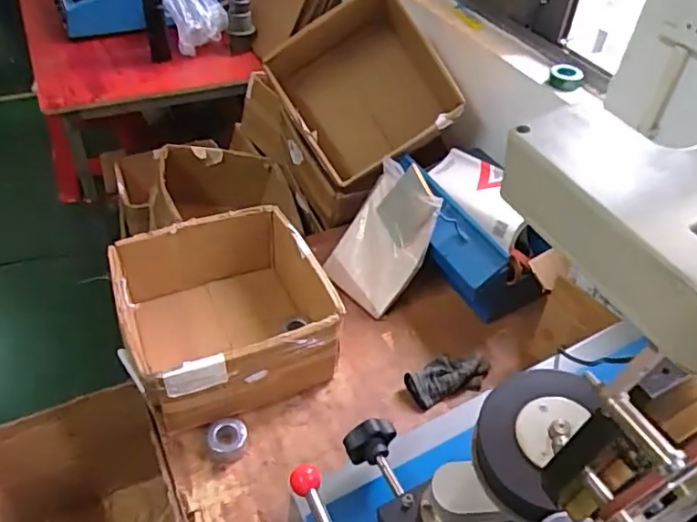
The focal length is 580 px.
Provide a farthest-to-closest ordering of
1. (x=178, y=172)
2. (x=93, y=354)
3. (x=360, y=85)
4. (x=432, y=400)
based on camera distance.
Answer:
1. (x=93, y=354)
2. (x=178, y=172)
3. (x=360, y=85)
4. (x=432, y=400)

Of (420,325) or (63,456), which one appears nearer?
(63,456)

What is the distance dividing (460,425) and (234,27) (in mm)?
1463

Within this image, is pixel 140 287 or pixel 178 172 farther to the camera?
pixel 178 172

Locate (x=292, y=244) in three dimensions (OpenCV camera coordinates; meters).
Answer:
(-0.104, -0.031, 1.073)

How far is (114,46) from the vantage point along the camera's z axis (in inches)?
71.51

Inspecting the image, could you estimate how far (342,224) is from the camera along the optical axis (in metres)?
1.324

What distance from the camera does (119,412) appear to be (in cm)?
103.3

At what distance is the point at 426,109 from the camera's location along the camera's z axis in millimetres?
1238

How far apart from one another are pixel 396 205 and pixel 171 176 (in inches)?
26.40

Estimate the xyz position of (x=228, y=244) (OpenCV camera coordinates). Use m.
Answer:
(-0.231, -0.033, 1.120)

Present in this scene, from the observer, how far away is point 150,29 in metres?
1.856

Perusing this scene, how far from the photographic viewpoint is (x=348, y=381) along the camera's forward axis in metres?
1.048

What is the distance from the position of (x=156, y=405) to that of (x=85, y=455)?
0.900 feet

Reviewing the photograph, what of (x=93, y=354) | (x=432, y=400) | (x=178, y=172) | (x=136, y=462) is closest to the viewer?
(x=432, y=400)

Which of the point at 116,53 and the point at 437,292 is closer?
the point at 437,292

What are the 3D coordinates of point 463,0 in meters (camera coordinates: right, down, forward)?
(0.276, -0.623, 1.390)

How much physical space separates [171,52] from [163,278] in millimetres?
1010

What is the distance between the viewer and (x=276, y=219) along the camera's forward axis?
110.1 centimetres

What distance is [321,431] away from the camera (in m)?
0.969

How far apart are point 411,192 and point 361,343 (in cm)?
30.4

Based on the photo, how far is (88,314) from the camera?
5.652ft

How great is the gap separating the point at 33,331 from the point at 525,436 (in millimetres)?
1570
